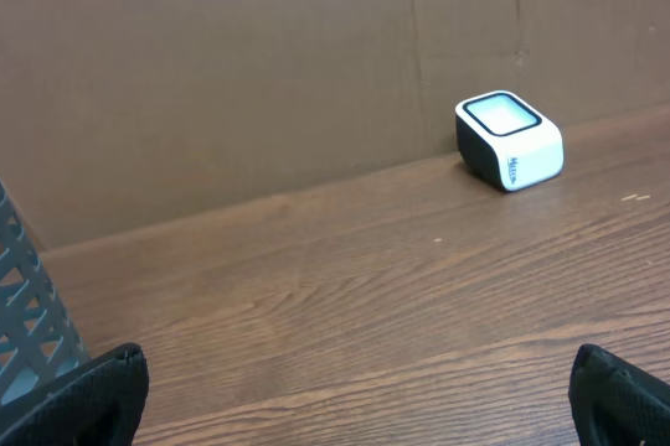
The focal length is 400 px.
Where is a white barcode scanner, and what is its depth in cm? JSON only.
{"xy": [509, 138], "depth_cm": 47.0}
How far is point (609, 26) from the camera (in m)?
0.568
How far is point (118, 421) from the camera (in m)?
0.085
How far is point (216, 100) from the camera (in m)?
0.568
